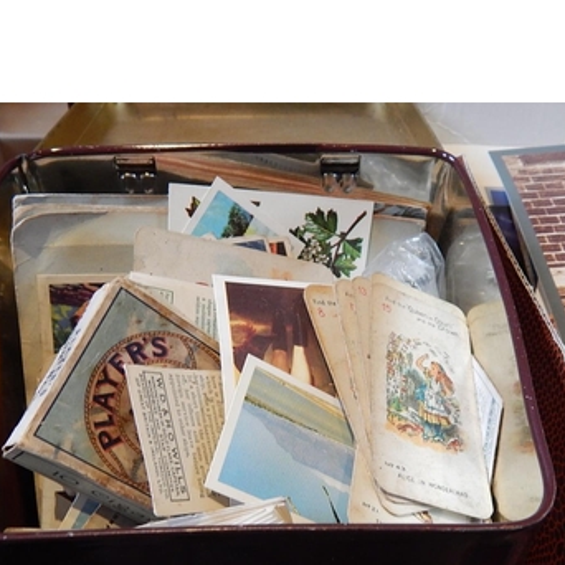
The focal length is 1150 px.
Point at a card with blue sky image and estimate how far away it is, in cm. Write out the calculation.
Position in the image: (284, 446)
Opposite edges: (238, 382), (342, 522)
Apparent size = √((342 - 238)² + (522 - 382)²) = 174 px
Actual size ≈ 5.2 cm
Depth = focal length × actual size / apparent size = 1150 × 5.2 / 174 = 34.4 cm
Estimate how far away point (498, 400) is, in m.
0.34
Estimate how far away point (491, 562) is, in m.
0.30
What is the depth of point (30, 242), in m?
0.39
